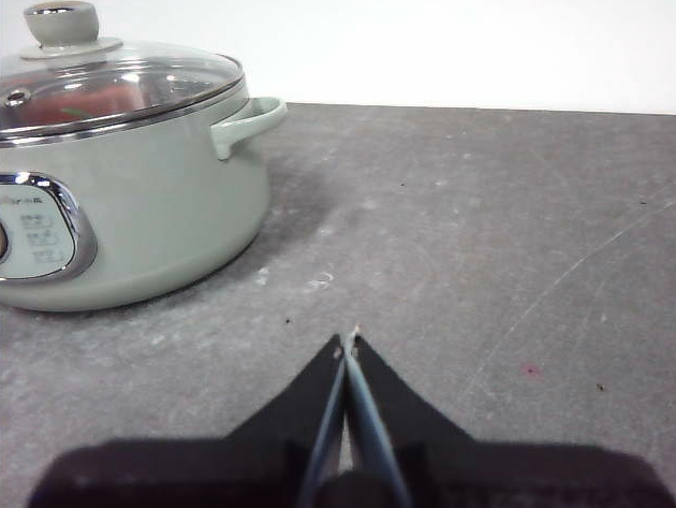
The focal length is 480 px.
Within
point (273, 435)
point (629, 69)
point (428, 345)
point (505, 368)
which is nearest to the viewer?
point (273, 435)

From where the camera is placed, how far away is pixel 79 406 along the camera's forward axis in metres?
0.29

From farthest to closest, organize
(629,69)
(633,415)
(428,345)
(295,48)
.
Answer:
1. (295,48)
2. (629,69)
3. (428,345)
4. (633,415)

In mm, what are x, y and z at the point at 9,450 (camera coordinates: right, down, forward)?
(-177, 106, 263)

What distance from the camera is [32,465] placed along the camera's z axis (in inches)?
9.99

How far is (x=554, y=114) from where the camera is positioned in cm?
68.2

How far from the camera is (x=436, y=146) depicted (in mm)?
606

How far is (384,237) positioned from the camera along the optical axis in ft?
1.40

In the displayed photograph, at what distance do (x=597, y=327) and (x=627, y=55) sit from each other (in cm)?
49.5

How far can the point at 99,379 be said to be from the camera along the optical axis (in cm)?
30.4

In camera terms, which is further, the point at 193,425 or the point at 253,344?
the point at 253,344

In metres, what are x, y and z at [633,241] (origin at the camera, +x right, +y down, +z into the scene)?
(0.242, -0.011, 0.394)

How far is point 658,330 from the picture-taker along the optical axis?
1.004ft

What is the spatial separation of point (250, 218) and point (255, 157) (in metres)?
0.05

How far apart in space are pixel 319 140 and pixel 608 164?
35.2 cm

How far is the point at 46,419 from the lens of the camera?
280mm

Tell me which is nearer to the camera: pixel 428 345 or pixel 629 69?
pixel 428 345

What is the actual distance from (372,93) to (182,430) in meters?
0.64

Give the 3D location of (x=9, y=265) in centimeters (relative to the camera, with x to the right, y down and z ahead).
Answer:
(-20.2, 0.7, 30.1)

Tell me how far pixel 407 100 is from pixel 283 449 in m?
0.77

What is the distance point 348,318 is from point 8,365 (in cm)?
22.4

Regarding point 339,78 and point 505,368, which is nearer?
point 505,368

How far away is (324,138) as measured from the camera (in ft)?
2.17
